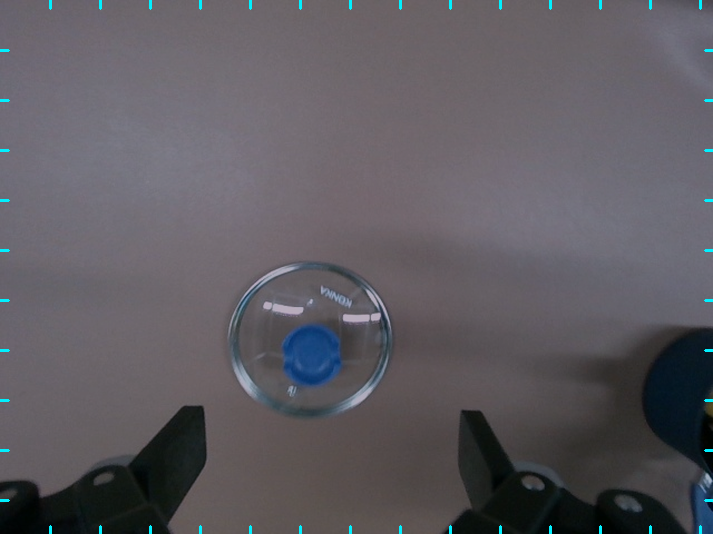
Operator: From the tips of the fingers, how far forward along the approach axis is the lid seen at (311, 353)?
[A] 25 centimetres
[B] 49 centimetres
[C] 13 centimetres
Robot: [A] 25 centimetres
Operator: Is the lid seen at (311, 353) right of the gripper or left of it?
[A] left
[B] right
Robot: [A] left
